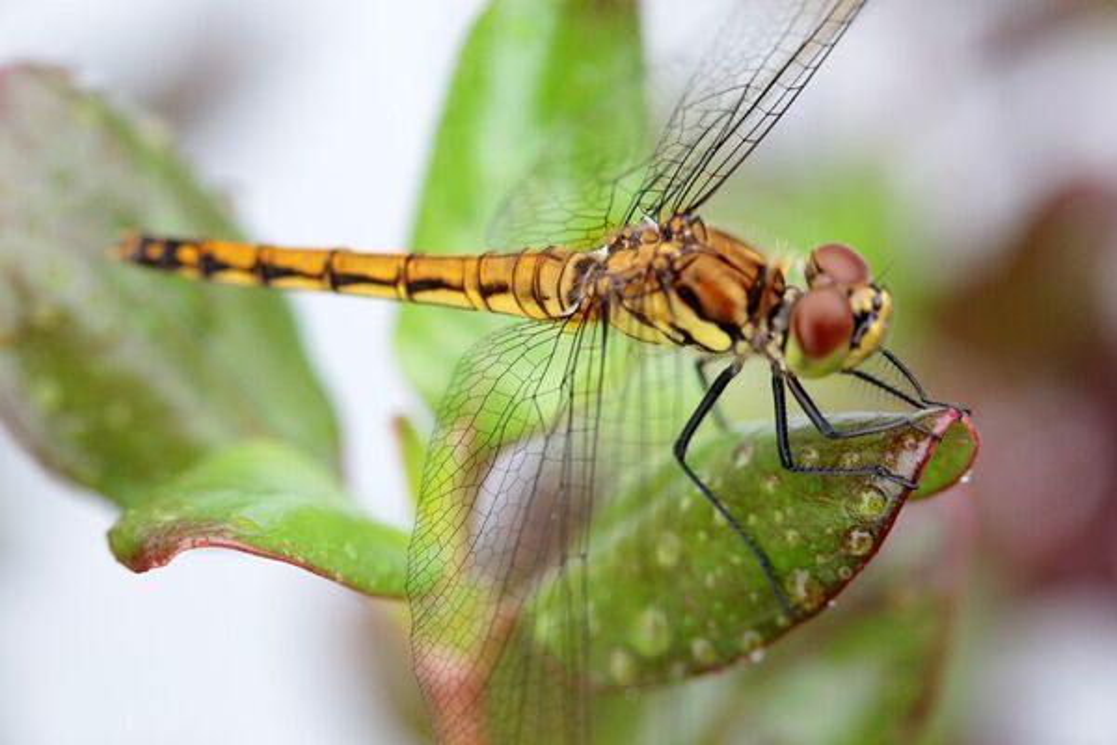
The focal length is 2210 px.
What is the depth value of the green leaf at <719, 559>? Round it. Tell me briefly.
Its depth is about 0.10 m.
